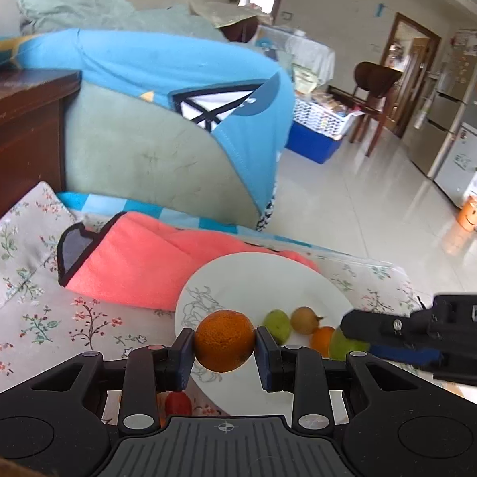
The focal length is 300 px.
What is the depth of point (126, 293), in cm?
27.3
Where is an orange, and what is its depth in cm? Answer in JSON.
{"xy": [225, 341], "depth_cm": 12.6}
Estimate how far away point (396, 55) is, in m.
3.34
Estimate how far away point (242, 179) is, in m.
0.39
